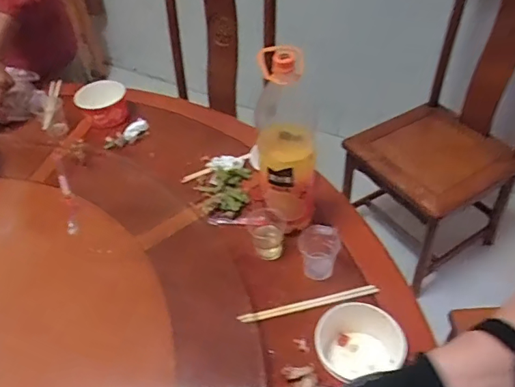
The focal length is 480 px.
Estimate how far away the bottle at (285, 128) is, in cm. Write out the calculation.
Opposite edges: (278, 45), (292, 231)
Physical span ~ 29.7 cm
Apparent span = sqrt((292 - 278)**2 + (231 - 45)**2) = 187 px
Distance from the camera = focal length * physical span / apparent span = 480 * 29.7 / 187 = 76.2 cm
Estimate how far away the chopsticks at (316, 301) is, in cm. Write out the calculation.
Opposite edges: (238, 320), (377, 287)
Physical span ~ 22.7 cm
Apparent span = sqrt((377 - 238)**2 + (320 - 287)**2) = 143 px
Distance from the camera = focal length * physical span / apparent span = 480 * 22.7 / 143 = 76.2 cm
